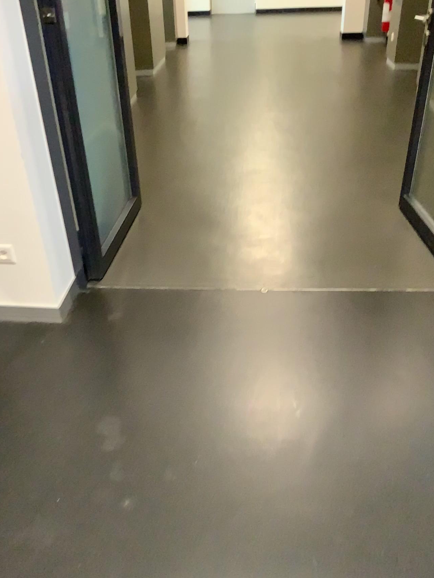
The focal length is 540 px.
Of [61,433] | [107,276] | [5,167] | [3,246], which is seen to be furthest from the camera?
[107,276]

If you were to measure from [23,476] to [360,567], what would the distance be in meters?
1.04

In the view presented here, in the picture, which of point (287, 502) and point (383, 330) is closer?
point (287, 502)

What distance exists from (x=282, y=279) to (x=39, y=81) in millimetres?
1382

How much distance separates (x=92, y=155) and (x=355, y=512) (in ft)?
7.22

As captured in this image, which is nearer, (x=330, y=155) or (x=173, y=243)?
(x=173, y=243)

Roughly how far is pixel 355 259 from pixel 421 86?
1016 millimetres

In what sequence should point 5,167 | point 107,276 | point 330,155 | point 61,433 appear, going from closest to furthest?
point 61,433
point 5,167
point 107,276
point 330,155

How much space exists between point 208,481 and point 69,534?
43 cm

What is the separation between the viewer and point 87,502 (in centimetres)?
163

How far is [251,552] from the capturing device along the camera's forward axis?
58.1 inches

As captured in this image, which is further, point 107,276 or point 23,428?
point 107,276

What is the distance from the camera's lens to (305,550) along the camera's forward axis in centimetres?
148

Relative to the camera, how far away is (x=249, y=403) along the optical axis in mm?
1954

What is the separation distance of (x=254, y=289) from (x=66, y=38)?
1355 mm

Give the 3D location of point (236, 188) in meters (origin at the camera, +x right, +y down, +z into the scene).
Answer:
(0.13, -0.67, 3.60)

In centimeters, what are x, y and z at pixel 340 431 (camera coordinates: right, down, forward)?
(42, 48, 183)

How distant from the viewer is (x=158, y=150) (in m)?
4.30

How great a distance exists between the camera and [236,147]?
4291 mm

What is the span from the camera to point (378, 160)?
396cm

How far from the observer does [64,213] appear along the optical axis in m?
2.41

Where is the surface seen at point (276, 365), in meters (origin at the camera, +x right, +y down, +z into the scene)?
(0.24, 0.30, 2.12)

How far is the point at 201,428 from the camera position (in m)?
1.86
